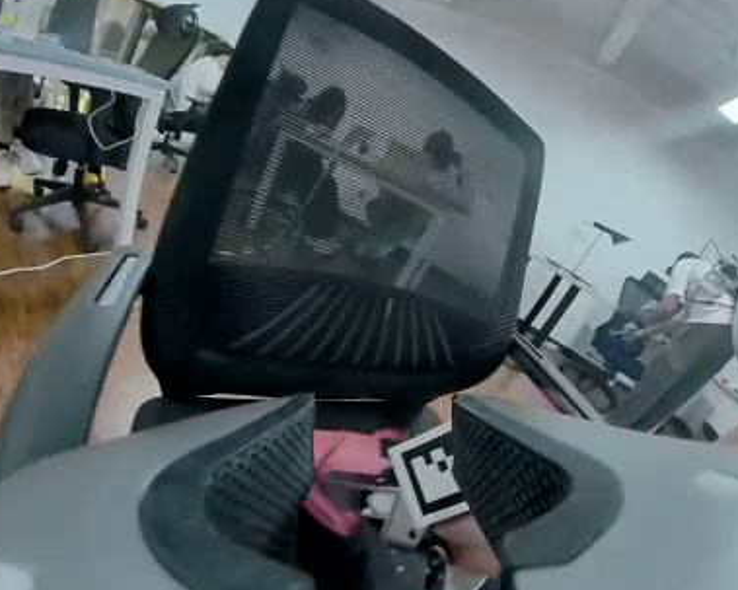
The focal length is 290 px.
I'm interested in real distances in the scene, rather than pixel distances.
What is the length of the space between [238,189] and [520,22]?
11.028 ft

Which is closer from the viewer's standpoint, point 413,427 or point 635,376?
point 413,427

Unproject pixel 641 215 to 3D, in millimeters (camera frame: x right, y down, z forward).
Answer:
(2534, -674, 2076)

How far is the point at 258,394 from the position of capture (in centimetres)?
35.2

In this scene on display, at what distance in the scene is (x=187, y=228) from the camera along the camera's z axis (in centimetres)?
21.3

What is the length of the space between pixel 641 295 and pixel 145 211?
364.2 centimetres

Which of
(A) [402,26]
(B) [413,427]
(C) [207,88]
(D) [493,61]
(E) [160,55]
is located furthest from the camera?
(D) [493,61]

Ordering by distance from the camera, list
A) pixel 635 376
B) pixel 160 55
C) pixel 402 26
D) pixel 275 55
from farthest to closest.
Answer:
pixel 635 376
pixel 160 55
pixel 402 26
pixel 275 55

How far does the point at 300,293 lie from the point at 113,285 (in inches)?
6.50

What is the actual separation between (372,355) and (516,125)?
0.412m

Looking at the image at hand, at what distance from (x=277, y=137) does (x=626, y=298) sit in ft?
9.474

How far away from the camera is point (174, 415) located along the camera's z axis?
309 mm

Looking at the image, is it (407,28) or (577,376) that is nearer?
(407,28)

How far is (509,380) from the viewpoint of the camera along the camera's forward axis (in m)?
1.769

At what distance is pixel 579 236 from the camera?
1.766m

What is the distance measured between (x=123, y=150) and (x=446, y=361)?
4.706ft

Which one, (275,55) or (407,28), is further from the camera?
(407,28)

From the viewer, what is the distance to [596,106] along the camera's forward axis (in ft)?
6.435

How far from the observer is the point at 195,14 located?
2.841ft

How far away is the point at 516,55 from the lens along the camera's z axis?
2097 mm

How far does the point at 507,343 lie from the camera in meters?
0.434

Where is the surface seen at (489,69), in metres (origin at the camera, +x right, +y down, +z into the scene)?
(1.170, -2.157, 2.233)

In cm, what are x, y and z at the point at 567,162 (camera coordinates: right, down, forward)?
(182.9, -117.9, 222.2)
